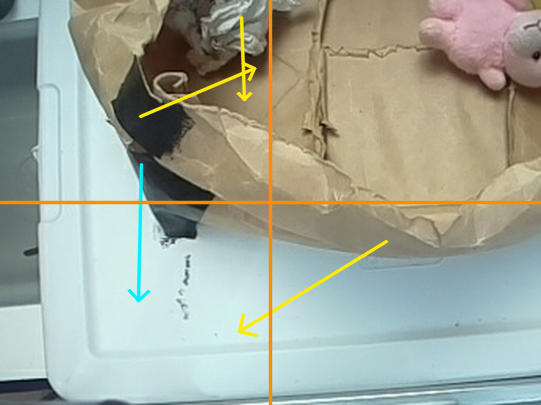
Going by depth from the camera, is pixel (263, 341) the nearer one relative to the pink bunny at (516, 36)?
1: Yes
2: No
2: No
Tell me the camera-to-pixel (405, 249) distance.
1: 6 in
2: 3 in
1: 6 in
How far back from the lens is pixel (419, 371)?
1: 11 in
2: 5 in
1: 11 in
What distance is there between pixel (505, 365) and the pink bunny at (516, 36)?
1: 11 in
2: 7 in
2: 7 in
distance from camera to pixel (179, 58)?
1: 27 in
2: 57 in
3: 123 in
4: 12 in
4: 12 in
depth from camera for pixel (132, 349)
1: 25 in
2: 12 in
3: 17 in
2: 12 in
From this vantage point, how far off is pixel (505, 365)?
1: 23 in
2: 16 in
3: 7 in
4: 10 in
4: 10 in
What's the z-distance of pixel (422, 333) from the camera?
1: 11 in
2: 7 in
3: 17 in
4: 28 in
1: 11 in
